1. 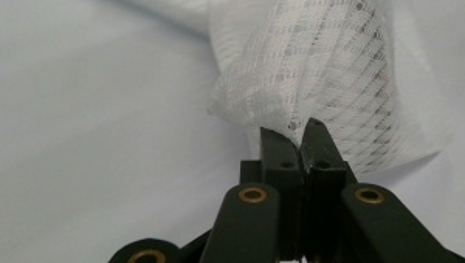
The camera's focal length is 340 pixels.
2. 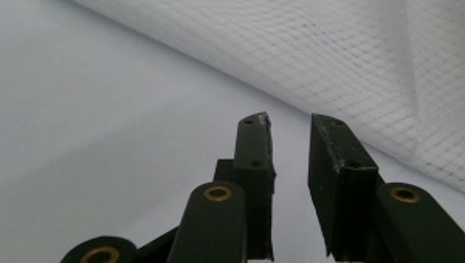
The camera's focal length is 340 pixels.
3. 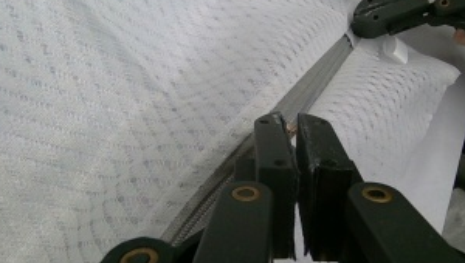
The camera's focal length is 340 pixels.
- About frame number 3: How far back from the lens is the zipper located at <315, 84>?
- About 17.4 cm from the camera.
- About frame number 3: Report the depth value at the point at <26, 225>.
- Looks like 10.7 cm.
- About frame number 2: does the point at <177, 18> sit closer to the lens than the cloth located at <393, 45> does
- yes
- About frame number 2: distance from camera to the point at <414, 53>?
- I'd estimate 23.1 cm.
